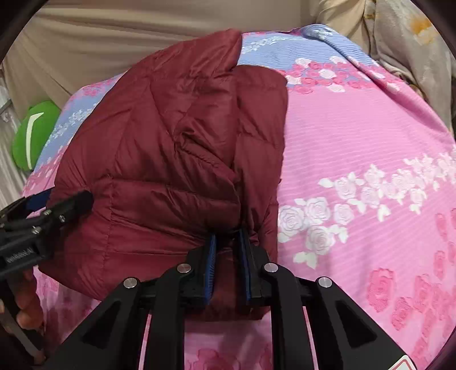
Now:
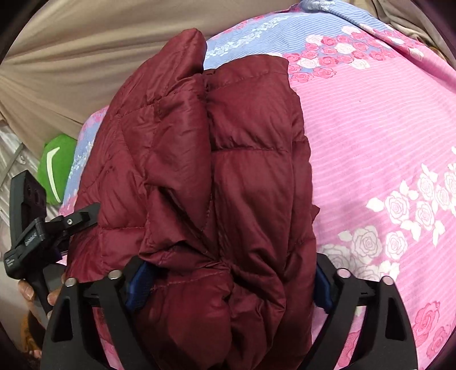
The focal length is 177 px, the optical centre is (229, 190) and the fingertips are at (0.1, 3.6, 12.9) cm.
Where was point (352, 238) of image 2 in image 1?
[305, 204]
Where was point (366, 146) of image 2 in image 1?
[323, 144]
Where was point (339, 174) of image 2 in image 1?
[298, 159]
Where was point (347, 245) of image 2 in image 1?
[302, 208]
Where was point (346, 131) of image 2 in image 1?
[309, 132]
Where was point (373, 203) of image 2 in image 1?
[323, 181]
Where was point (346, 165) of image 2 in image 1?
[304, 154]
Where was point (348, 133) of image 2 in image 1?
[310, 134]
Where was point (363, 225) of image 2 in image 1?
[315, 196]
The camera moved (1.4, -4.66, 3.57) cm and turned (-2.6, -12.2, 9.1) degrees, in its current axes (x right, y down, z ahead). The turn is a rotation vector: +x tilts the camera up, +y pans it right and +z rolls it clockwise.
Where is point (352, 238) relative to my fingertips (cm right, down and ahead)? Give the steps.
Match in image 1: (305, 204)
Lens distortion: too large to triangulate
Depth ≈ 11.2 cm
Right of the camera ≈ 9.8 cm
Down from the camera ≈ 3.9 cm
Offset = (right, down, depth) - fingertips = (9.8, 3.9, 11.2) - (0.1, 3.6, 12.9) = (9.7, 0.3, -1.7) cm
Between the fingers? no
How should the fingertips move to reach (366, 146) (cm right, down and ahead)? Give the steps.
Match in image 1: (323, 144)
Lens distortion: noticeable, but triangulation still works here
Corrected for the turn = (323, 144) rotated by (2.6, 12.2, -9.1) degrees = (369, 107)
Parallax in y = 107 - 146 = -39 px
Pixels from centre = 107 - 190 = -83 px
Depth = (focal length · move down - pixels from centre · move ahead) / parallax = (177 · (-4.66) - (-83) · 3.57) / (-39) = (-824.82 - (-296.31)) / (-39) = -528.51 / (-39) = 13.6 cm
Right of the camera ≈ 14.1 cm
Down from the camera ≈ -4.5 cm
Offset = (right, down, depth) - fingertips = (14.1, -4.5, 13.6) - (0.1, 3.6, 12.9) = (14.0, -8.1, 0.7) cm
Between the fingers? no
